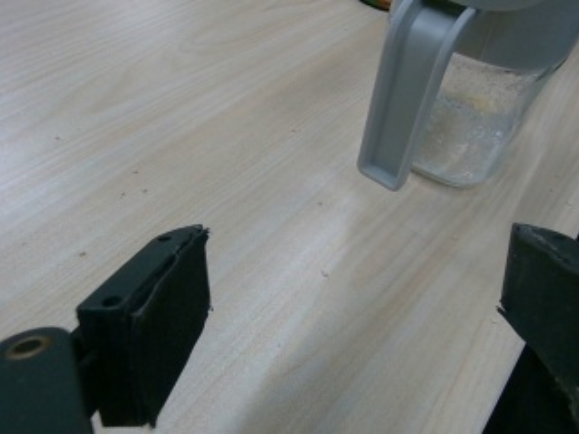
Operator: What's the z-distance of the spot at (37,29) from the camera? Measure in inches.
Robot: roughly 11in
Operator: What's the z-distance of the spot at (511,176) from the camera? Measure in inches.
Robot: roughly 8in
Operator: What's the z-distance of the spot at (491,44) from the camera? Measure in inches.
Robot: roughly 5in
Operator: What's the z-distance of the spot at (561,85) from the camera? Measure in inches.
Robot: roughly 10in
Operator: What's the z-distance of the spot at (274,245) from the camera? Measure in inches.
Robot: roughly 7in
